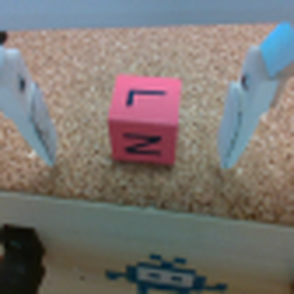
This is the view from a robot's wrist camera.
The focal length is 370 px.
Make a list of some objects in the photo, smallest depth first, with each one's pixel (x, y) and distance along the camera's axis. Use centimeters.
- pink letter cube: [141, 110]; 18.7 cm
- black plastic part: [22, 271]; 23.5 cm

